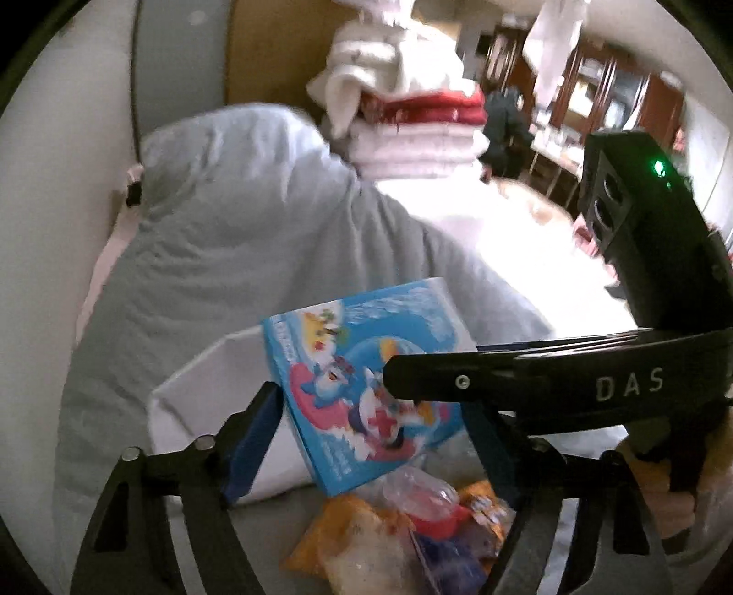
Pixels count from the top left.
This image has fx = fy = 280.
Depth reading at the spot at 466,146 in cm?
about 95.2 centimeters
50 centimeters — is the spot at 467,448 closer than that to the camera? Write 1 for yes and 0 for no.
1
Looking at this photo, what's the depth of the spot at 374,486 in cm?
about 21.3 centimeters
